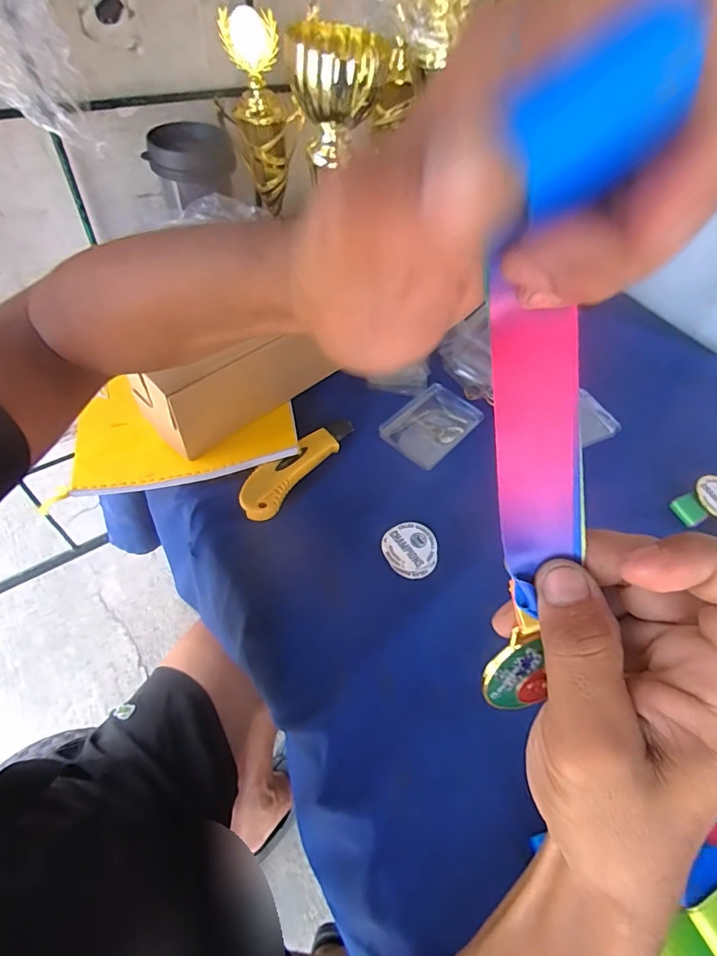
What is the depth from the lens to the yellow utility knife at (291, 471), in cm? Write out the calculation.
Edge pixels: (344, 420), (247, 518)
Real size parallel to the image plane ≈ 13.2 cm
Apparent size = √((344 - 247)² + (518 - 420)²) = 138 px
Focal length ≈ 460 px
Depth = focal length · real size / apparent size = 460 · 13.2 / 138 = 44.0 cm
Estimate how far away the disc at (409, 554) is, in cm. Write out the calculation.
Edge pixels: (410, 521), (410, 580)
Real size parallel to the image plane ≈ 5.2 cm
Apparent size = 580 - 521 = 59 px
Depth = focal length · real size / apparent size = 460 · 5.2 / 59 = 40.5 cm
